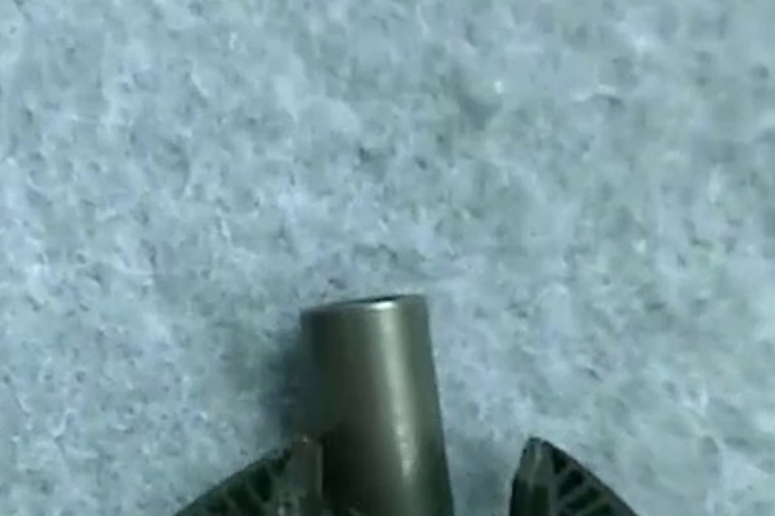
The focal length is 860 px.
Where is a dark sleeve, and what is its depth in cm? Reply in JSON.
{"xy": [377, 408], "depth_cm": 11.1}
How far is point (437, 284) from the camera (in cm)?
13.0
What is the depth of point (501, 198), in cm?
12.9
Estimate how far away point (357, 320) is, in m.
0.113
